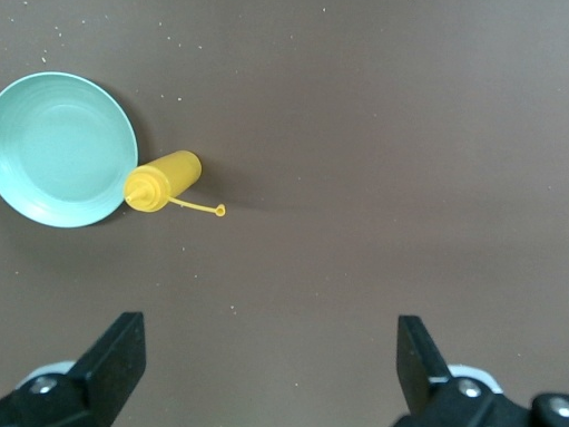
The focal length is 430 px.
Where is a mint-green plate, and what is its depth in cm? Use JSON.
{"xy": [59, 144], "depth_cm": 55.9}
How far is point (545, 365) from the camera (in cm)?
62.4
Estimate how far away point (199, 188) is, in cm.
57.6
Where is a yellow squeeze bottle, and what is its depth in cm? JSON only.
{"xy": [156, 183], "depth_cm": 42.2}
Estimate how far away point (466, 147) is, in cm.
56.8
